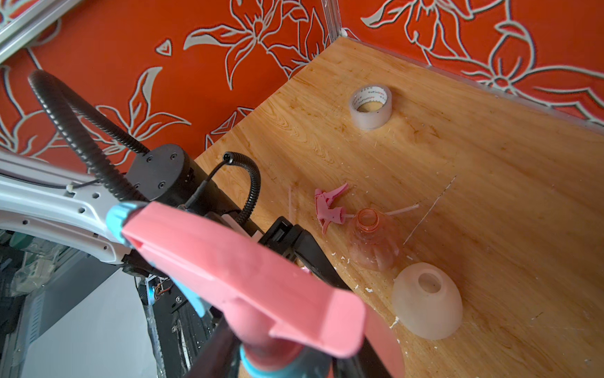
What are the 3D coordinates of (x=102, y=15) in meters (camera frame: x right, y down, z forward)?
(-0.430, -0.348, 0.459)

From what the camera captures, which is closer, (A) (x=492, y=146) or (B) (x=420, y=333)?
(B) (x=420, y=333)

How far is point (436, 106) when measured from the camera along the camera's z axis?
52.9 cm

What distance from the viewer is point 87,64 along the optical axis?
0.490 meters

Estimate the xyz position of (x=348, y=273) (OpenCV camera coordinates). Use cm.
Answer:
(8.1, 13.8, 42.8)

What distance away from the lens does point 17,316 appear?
64.5 centimetres

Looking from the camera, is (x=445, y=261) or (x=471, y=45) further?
(x=471, y=45)

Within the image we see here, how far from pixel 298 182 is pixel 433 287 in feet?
1.129

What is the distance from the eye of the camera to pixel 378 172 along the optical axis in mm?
500

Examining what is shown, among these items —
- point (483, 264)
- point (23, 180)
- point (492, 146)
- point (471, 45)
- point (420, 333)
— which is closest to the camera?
point (23, 180)

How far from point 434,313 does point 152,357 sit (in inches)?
20.38

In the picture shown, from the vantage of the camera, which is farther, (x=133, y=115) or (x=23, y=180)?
(x=133, y=115)

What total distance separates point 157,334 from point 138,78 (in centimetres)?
56.3

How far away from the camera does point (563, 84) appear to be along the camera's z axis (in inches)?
16.94

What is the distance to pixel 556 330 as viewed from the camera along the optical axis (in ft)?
1.063

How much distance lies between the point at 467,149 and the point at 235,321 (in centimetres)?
52.5

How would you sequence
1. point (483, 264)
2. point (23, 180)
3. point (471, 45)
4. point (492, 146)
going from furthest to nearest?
point (471, 45) > point (492, 146) > point (483, 264) > point (23, 180)

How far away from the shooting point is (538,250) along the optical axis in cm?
36.5

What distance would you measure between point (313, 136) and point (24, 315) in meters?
0.949

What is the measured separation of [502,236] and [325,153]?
34.4 centimetres

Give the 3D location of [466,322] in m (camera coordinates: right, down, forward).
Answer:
(0.228, 0.173, 0.352)

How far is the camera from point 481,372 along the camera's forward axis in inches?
12.84

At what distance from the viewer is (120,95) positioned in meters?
0.558
